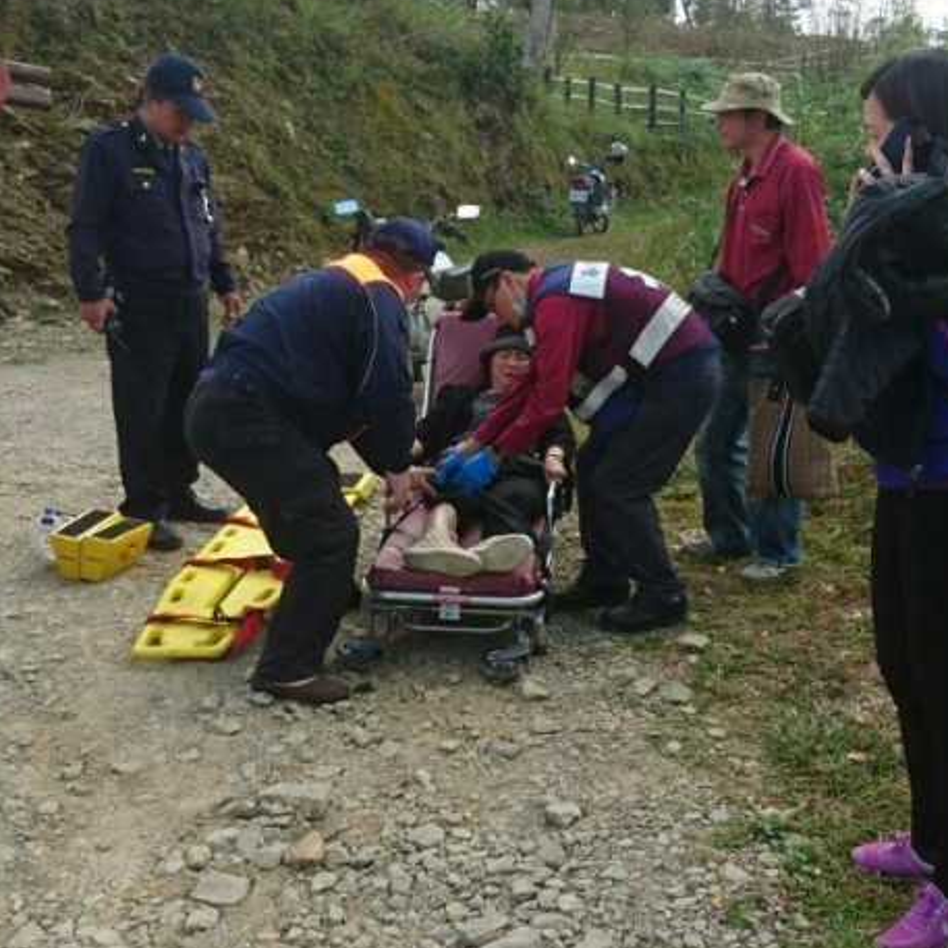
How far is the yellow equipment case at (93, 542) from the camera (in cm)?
488.3
